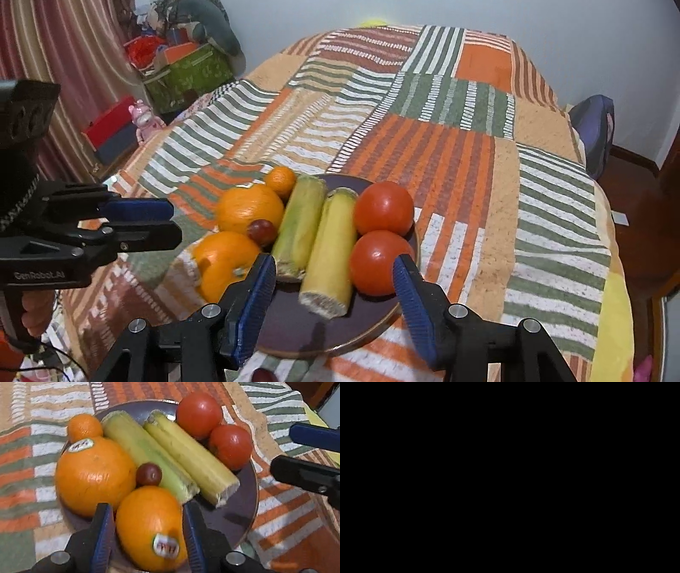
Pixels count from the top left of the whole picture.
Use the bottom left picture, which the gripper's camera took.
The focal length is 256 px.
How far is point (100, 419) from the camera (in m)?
0.270
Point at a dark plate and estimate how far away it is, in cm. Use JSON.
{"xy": [248, 497], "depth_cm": 23.1}
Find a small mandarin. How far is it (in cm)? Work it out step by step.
Location: (85, 428)
Edges: (66, 431), (100, 422)
Size in pixels = √((100 − 66)² + (431 − 422)²) = 35 px
Actual size ≈ 3.3 cm
Distance from the camera = focal length × actual size / size in pixels = 256 × 3.3 / 35 = 24.1 cm
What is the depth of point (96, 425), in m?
0.236
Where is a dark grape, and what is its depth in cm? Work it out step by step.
Location: (149, 473)
Edges: (136, 474), (162, 474)
Size in pixels = 162 − 136 = 26 px
Actual size ≈ 1.9 cm
Distance from the camera = focal length × actual size / size in pixels = 256 × 1.9 / 26 = 18.7 cm
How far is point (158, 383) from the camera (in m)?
0.333
